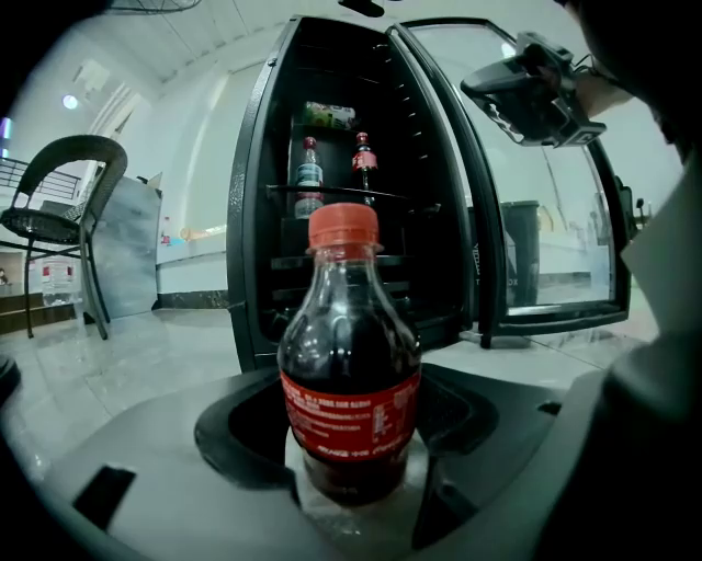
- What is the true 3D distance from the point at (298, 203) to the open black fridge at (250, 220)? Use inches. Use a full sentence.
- distance from the point at (298, 203) to the open black fridge at (250, 220) is roughly 8.1in
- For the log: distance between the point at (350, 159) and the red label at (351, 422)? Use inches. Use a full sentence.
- The vector from the point at (350, 159) to the red label at (351, 422) has a length of 26.7in.
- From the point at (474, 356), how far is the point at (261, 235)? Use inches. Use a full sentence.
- From the point at (474, 356) to the point at (261, 235) it is 13.9in.
